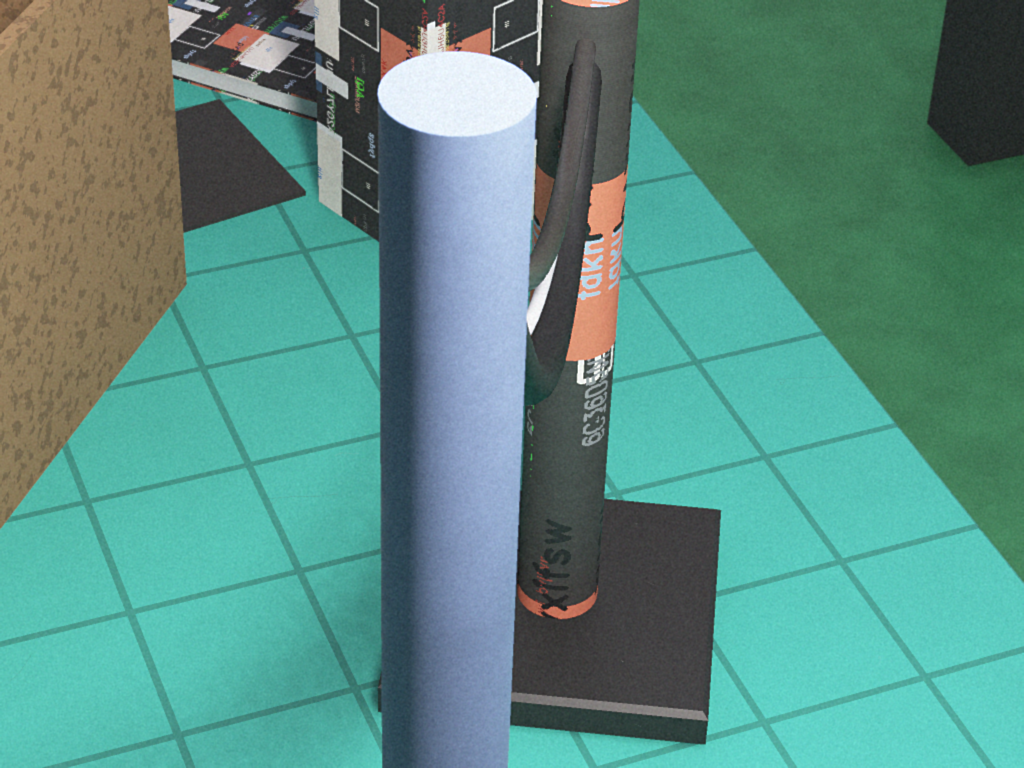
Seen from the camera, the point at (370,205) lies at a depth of 976 millimetres.
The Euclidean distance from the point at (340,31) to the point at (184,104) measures 143 millimetres.
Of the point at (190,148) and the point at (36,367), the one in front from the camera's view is the point at (36,367).
